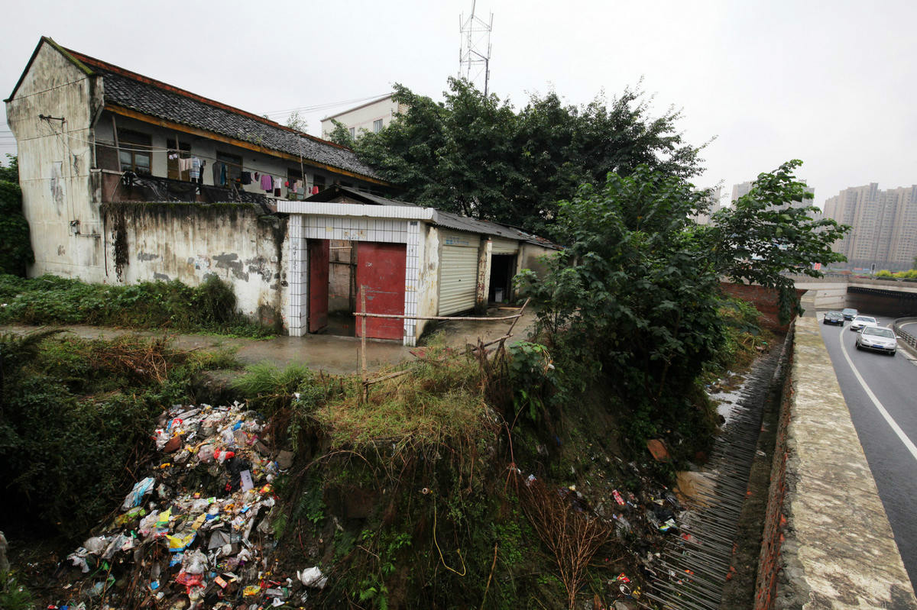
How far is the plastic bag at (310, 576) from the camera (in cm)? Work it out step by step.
Opposite edges: (297, 577), (327, 577)
Real size ≈ 25.9 cm
Size in pixels = 327 - 297 = 30 px
Focal length ≈ 410 px
Depth = focal length * real size / size in pixels = 410 * 25.9 / 30 = 354.0 cm
